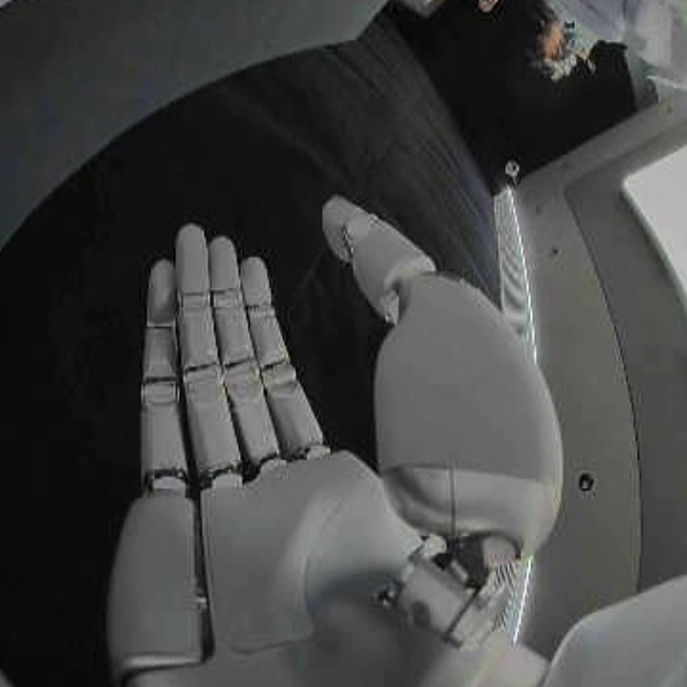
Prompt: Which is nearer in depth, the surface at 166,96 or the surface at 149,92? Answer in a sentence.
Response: Pretty sure it's the surface at 149,92.

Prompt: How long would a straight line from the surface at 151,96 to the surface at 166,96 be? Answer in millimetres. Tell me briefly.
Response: Somewhere around 26 mm.

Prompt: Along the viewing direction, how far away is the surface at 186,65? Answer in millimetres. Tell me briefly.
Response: Depth: 167 mm.

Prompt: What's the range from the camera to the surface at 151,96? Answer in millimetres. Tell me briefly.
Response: Approximately 159 mm.

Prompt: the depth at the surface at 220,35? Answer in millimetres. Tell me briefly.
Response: 170 mm, roughly.

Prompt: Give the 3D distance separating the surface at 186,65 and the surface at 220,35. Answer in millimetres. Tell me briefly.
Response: Roughly 47 mm.

